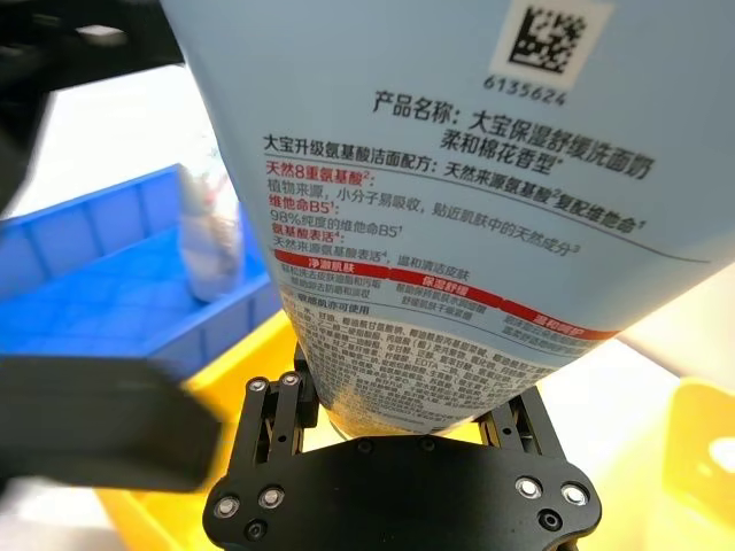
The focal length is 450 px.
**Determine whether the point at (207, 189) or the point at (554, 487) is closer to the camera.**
The point at (554, 487) is closer to the camera.

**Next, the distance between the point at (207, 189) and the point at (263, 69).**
Roughly 0.273m in a straight line.

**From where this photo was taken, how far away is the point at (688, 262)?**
About 0.064m from the camera.

